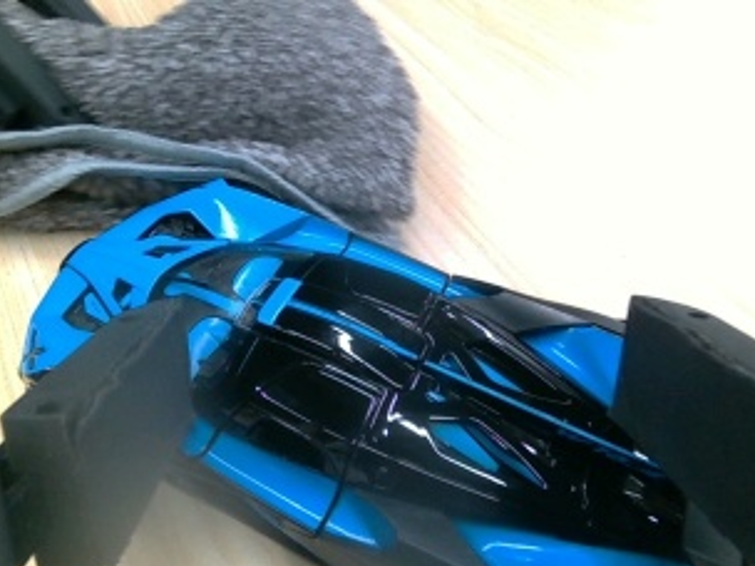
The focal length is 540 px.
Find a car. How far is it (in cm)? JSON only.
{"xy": [403, 430], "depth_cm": 8.0}
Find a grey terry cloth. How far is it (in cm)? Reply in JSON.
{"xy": [254, 90], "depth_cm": 13.8}
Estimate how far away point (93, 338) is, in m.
0.074
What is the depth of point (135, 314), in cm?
8.2
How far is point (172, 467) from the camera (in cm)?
9.3
